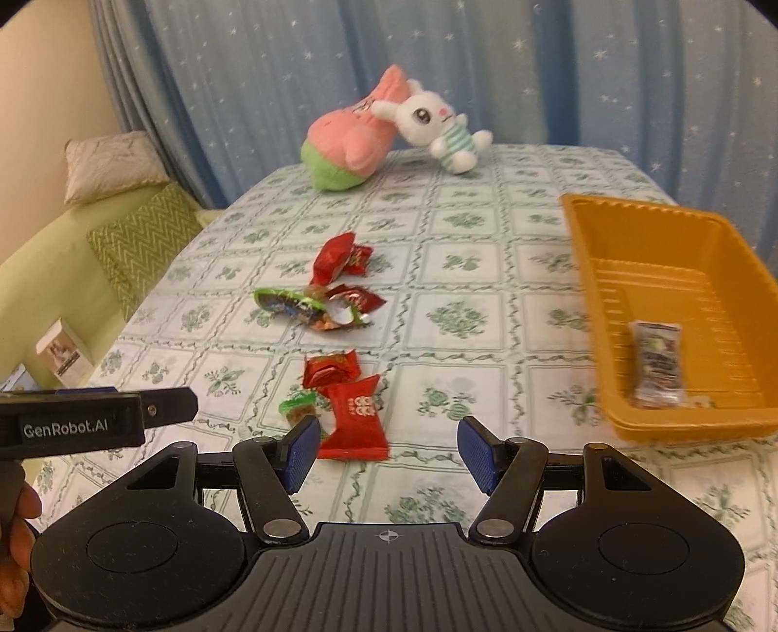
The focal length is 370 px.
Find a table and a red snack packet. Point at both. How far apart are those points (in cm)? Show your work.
Table: pixel (486, 341), depth ≈ 29.0 cm
Red snack packet: pixel (358, 418), depth ≈ 23.7 cm
Difference in the image plane ≈ 11.2 cm
Depth difference = 29.0 - 23.7 = 5.3 cm
Distance = √(difference in the image plane² + depth difference²) = √(11.2² + 5.3²) = 12.4 cm
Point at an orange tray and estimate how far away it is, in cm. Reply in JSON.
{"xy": [648, 423], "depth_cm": 14.3}
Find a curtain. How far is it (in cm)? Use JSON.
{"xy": [535, 63], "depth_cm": 51.9}
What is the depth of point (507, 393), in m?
0.25
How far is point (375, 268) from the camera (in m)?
0.40
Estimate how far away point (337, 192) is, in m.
0.58
